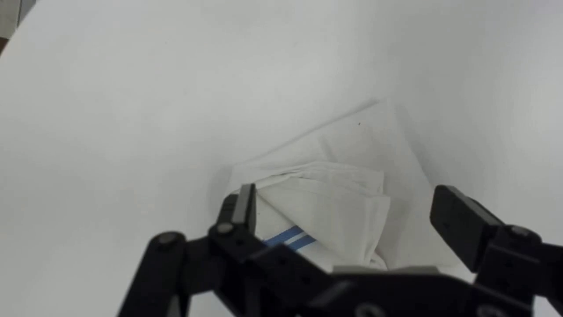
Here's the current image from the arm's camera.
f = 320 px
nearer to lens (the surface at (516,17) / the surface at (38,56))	surface at (516,17)
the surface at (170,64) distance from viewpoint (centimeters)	36.1
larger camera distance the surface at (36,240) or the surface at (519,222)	surface at (36,240)
